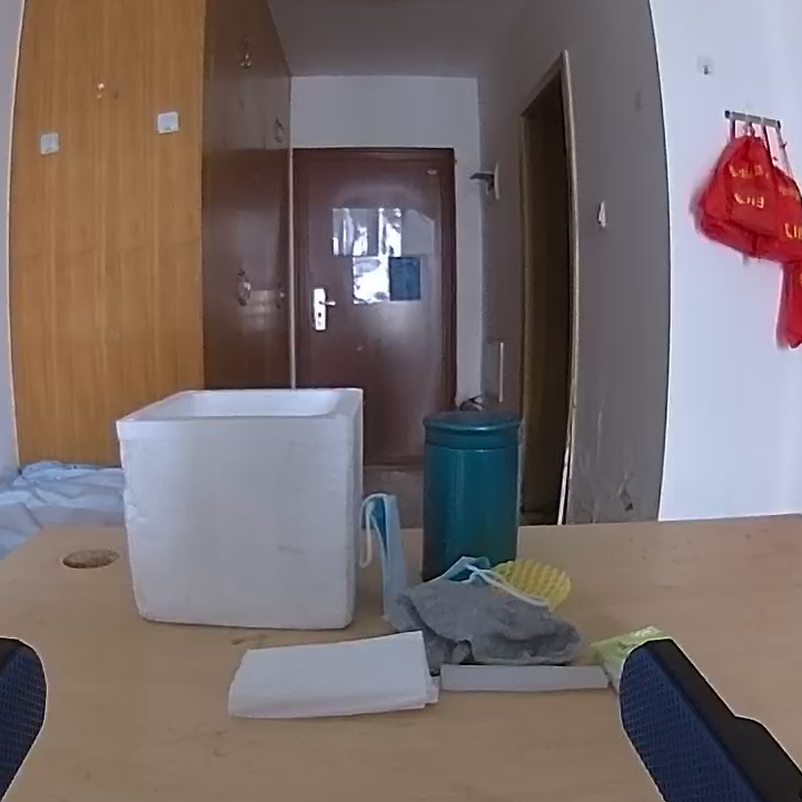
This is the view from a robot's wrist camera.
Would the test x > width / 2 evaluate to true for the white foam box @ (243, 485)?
no
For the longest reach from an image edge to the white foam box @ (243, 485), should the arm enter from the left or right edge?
right
